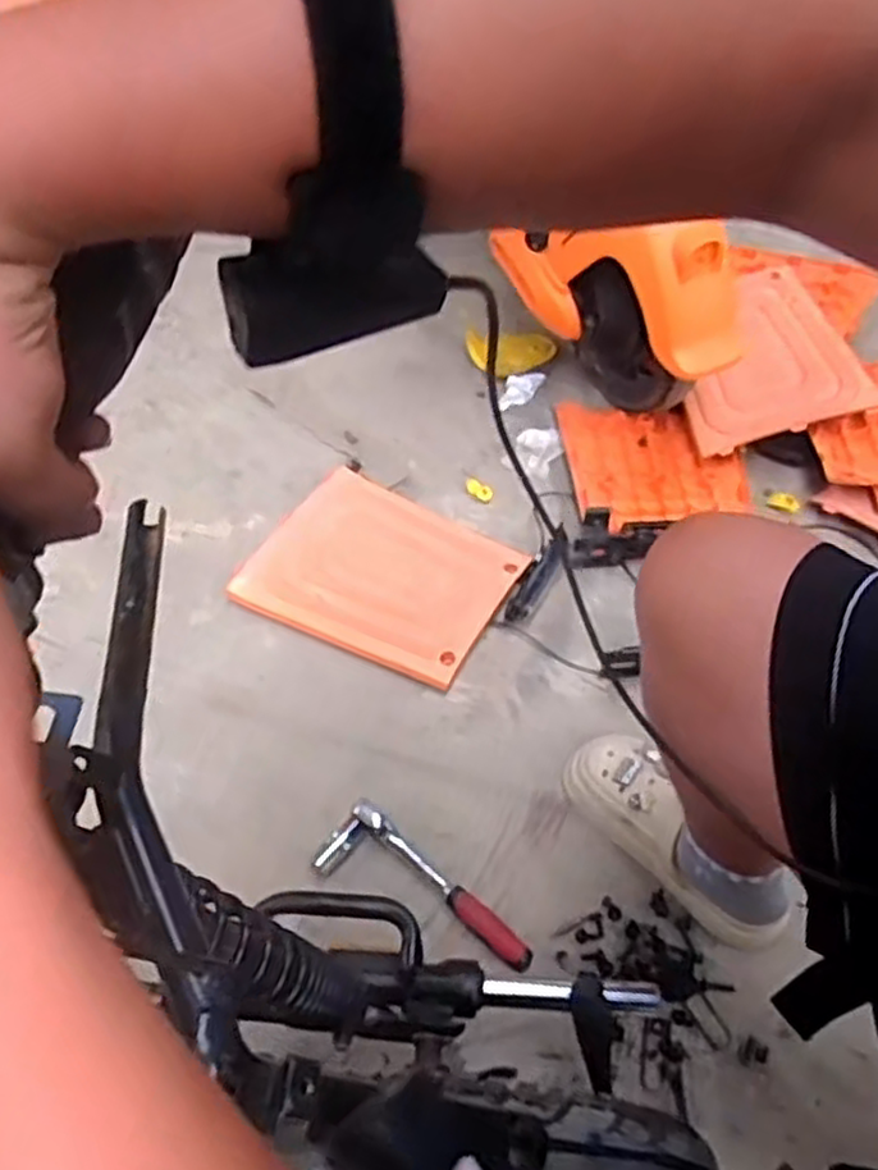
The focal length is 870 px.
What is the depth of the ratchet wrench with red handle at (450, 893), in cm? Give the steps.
Opposite edges: (316, 851), (532, 957)
Physical size ≈ 25.1 cm
Apparent size = √((532 - 316)² + (957 - 851)²) = 241 px
Distance from the camera = focal length · physical size / apparent size = 870 · 25.1 / 241 = 90.6 cm
